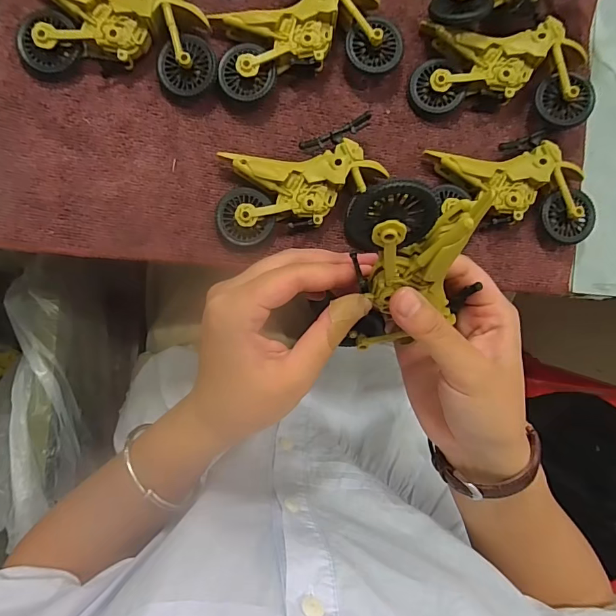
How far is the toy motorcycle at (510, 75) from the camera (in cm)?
27.3
